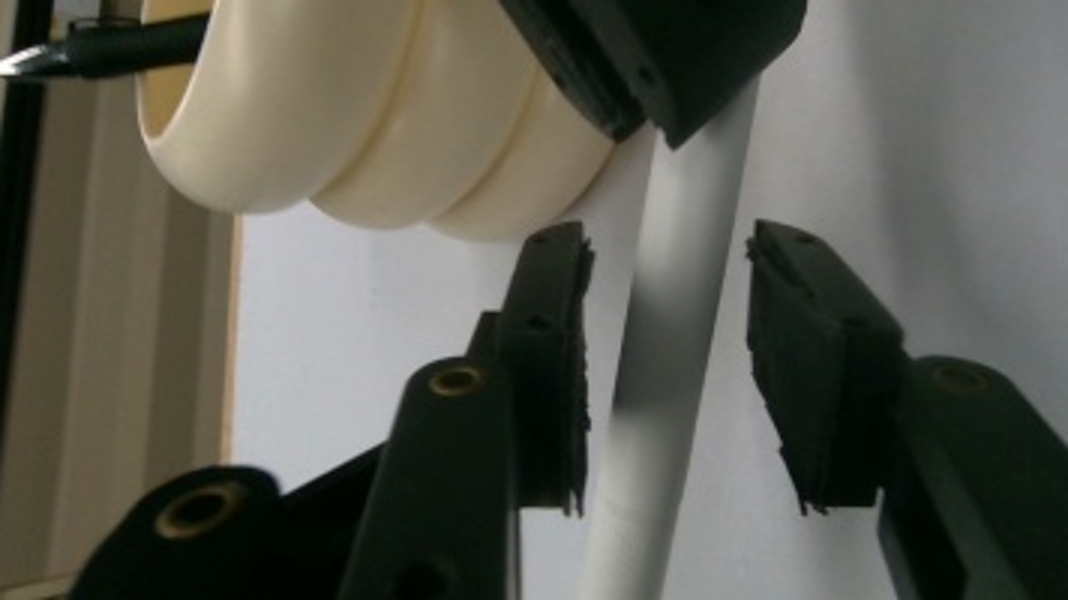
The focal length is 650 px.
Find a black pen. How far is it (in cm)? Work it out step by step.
Pixel: (106, 49)
Edges: (100, 21), (103, 75)
Size in pixels = √((103 − 100)² + (75 − 21)²) = 54 px
Real size ≈ 1.3 cm
Distance = focal length × real size ÷ size in pixels = 650 × 1.3 ÷ 54 = 15.6 cm
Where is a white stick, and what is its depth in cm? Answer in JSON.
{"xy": [694, 181], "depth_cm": 8.7}
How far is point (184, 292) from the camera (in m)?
1.36
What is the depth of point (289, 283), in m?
0.34
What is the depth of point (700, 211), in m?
0.09
